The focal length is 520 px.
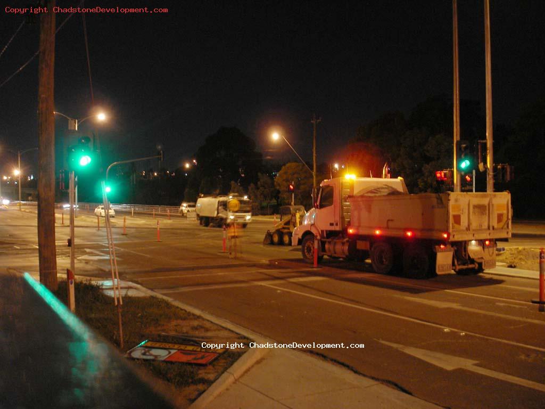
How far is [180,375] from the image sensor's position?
6.02 meters

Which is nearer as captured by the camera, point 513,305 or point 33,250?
point 513,305

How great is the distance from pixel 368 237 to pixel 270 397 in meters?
11.3

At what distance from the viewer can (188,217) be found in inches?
2051

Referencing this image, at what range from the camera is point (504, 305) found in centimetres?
1080

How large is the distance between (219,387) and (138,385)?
925 millimetres

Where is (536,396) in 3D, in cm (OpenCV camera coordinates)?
(286, 208, 566)

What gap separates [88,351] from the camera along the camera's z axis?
7.03 metres

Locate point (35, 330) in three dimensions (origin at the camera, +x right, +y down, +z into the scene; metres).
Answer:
(-3.73, 1.99, 8.24)

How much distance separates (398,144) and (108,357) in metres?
49.2

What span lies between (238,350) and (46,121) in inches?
311

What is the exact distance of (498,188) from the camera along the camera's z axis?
53.5 meters

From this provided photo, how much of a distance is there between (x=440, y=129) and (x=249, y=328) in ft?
155

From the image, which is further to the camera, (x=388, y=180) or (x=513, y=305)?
(x=388, y=180)

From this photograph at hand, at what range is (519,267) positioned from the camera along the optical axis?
16.6 meters

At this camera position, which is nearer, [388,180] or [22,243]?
[388,180]

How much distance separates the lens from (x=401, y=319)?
9.59m

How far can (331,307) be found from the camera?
10695 millimetres

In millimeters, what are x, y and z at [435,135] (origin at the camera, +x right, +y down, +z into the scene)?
(16040, -6852, 51531)

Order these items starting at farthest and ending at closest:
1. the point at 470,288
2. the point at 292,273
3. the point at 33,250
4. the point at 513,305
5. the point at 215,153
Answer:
the point at 215,153
the point at 33,250
the point at 292,273
the point at 470,288
the point at 513,305

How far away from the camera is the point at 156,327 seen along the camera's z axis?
27.7ft

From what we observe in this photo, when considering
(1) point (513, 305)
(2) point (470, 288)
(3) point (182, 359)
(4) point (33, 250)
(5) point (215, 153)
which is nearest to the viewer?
(3) point (182, 359)

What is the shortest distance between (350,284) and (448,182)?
32.4 feet
